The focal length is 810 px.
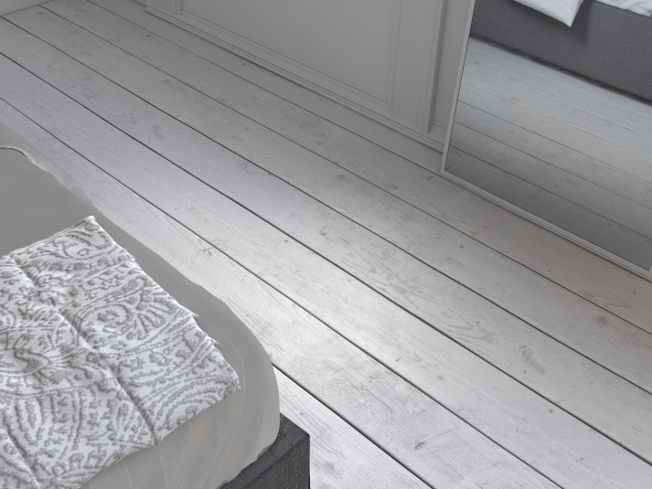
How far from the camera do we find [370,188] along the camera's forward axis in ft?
7.70

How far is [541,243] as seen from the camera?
7.11ft

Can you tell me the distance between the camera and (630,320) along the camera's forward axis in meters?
1.94

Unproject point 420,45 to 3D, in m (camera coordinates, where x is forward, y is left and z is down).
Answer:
(2.40, -0.28, -0.59)

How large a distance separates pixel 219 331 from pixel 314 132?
1.52 meters

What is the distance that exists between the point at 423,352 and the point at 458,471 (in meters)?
0.32

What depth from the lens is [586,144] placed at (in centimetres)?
205

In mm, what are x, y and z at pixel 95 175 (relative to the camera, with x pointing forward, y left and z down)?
(2375, 681, -205)

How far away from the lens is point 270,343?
185 centimetres

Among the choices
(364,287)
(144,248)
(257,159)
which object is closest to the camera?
(144,248)

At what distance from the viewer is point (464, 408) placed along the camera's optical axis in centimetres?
172

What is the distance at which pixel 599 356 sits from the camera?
1.85 metres

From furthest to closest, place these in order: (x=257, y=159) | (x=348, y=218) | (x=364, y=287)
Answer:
(x=257, y=159) → (x=348, y=218) → (x=364, y=287)

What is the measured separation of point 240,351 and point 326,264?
0.96 m

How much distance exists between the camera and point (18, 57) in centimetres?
296

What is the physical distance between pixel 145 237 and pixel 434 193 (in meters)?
0.82

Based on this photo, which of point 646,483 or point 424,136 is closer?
point 646,483

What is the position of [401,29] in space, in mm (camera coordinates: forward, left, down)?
(2416, -226, -640)

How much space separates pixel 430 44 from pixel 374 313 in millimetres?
882

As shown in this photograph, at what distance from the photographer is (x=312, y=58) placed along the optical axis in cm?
279

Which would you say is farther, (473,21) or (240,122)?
(240,122)

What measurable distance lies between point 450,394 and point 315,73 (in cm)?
142

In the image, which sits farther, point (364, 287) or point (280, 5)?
point (280, 5)
